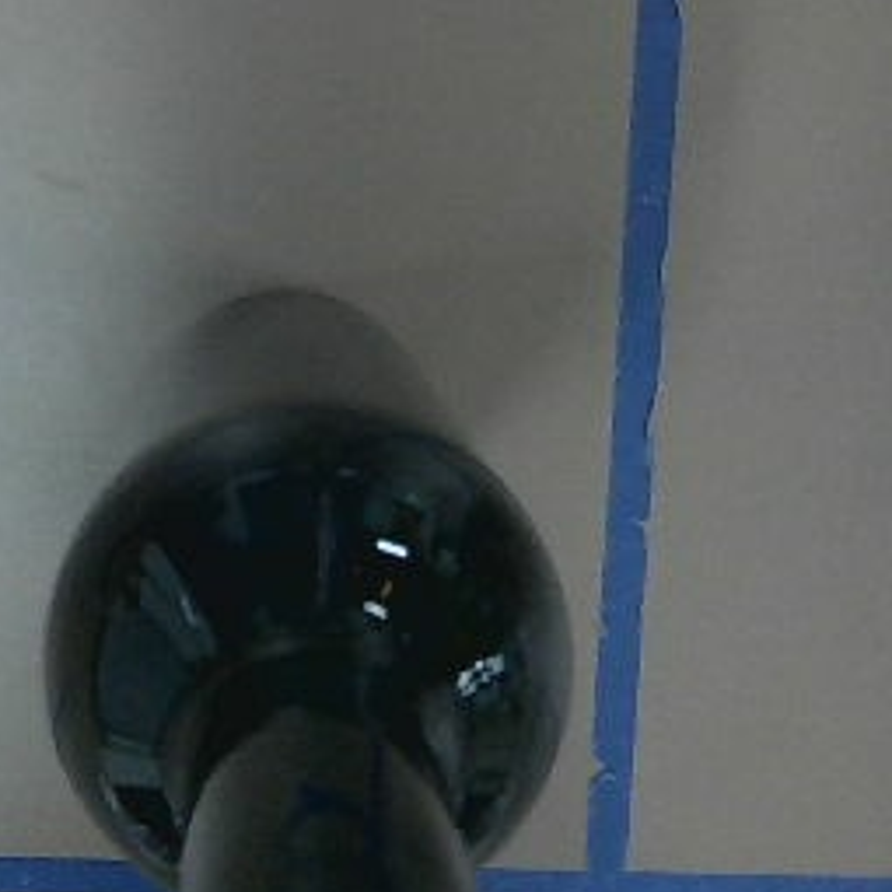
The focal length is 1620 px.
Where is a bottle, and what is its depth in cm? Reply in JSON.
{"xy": [309, 631], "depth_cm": 19.5}
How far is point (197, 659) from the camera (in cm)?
19.9
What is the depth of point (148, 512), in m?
0.219
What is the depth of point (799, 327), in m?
0.362
